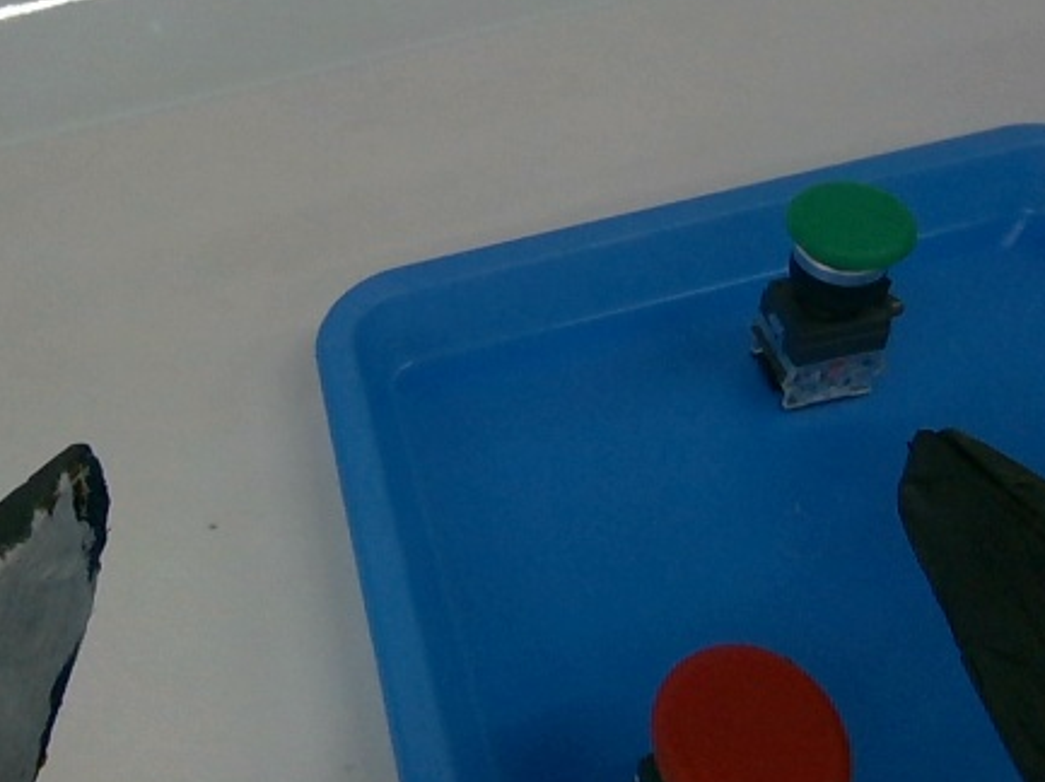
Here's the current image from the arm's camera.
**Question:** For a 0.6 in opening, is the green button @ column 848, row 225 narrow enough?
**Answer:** No.

